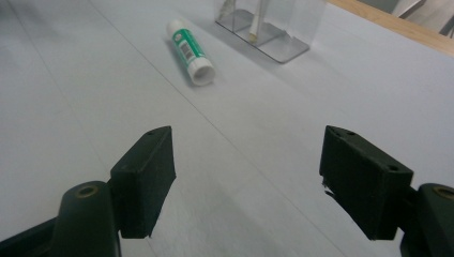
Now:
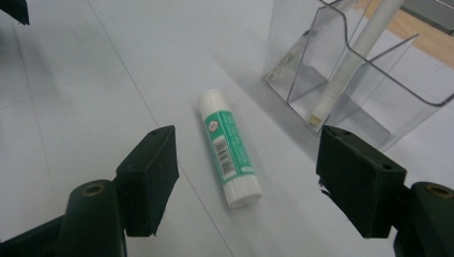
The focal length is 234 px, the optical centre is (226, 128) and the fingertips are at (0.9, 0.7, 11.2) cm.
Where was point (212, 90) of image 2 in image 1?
[175, 20]
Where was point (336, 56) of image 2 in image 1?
out of view
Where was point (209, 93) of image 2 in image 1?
[173, 21]
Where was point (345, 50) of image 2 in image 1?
out of view
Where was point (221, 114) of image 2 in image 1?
[183, 30]
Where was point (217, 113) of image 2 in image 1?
[180, 30]
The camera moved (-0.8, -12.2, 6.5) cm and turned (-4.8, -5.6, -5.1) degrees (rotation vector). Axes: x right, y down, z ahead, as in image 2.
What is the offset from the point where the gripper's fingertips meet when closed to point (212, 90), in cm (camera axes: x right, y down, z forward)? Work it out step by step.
Same point in image 1: (175, 20)
Lens distortion: small
Corrected for the turn = (175, 20) rotated by (4.8, 5.6, 5.1) degrees = (208, -6)
Shift in y = -6 - 90 = -96 px
Pixels from centre = -6 - 128 = -134 px
Depth = (focal length * move down - pixels from centre * move ahead) / shift = (234 * (-12.2) - (-134) * 6.5) / (-96) = (-2854.8 - (-871)) / (-96) = -1983.8 / (-96) = 20.7 cm
Right of the camera = (x - centre x) * depth / focal length = (212 - 226) * 20.7 / 234 = -1.2 cm
Down from the camera = (y - centre y) * depth / focal length = (90 - 128) * 20.7 / 234 = -3.4 cm
Offset = (right, down, depth) - fingertips = (-1.2, -3.4, 20.7) - (0.9, 0.7, 11.2) = (-2.1, -4.1, 9.5) cm
Between the fingers? no
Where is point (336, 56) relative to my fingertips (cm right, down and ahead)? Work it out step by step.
Same point in image 1: out of view, so can't triangulate
Estimated depth ~ 14.7 cm
Right of the camera = (x - centre x) * depth / focal length = (336 - 226) * 14.7 / 234 = 6.9 cm
Down from the camera = (y - centre y) * depth / focal length = (56 - 128) * 14.7 / 234 = -4.5 cm
Offset = (right, down, depth) - fingertips = (6.9, -4.5, 14.7) - (0.9, 0.7, 11.2) = (6.0, -5.2, 3.5) cm
Between the fingers? no
